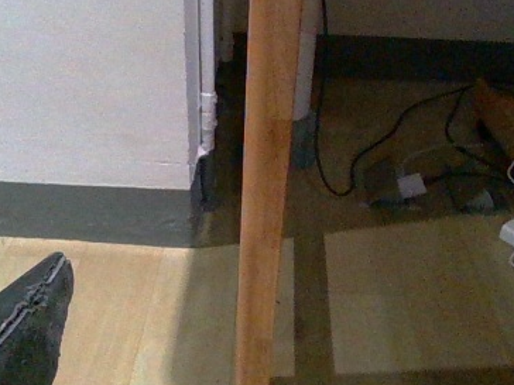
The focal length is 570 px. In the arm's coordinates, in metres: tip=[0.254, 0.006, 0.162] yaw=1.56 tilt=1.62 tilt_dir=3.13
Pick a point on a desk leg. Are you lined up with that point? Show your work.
Desk leg: at (267, 96)
Spot straight below the gripper: below the picture
Error right in the picture ~ 0.011 m
Error up in the picture ~ 0.318 m
Picture right, in the arm's axes = (cos(yaw), sin(yaw)) = (cos(1.56), sin(1.56)) = (0.011, 1.000)
Picture up, in the arm's axes = (-sin(yaw), cos(yaw)) = (-1.000, 0.011)
Move = error right * picture right + error up * picture up = 0.011 * (0.011, 1.000) + 0.318 * (-1.000, 0.011) = (-0.318, 0.014) m
Goal = tip + move = (0.254, 0.006) + (-0.318, 0.014) = (-0.064, 0.020) m
Distance to move = sqrt((-0.318)**2 + 0.014**2) = 0.318 m
Lined up (within 0.02 m)? 0.318 >= 0.02, so no
